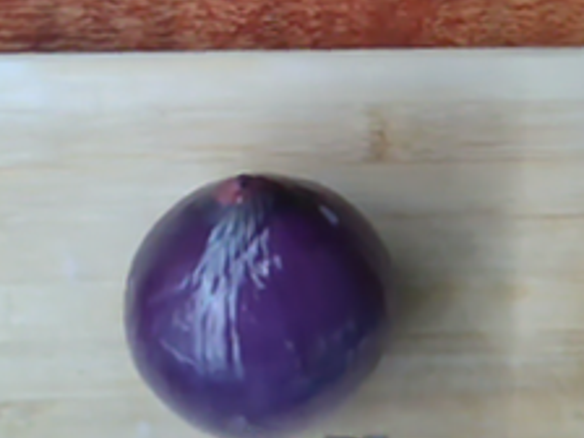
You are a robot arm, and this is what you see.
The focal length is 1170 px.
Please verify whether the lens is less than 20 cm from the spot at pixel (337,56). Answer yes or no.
no
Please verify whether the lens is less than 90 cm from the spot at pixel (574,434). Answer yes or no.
yes
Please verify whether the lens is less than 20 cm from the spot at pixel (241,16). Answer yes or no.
no
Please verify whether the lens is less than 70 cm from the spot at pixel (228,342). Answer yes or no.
yes
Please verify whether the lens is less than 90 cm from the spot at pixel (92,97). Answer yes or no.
yes
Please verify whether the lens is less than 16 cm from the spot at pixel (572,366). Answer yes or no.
no
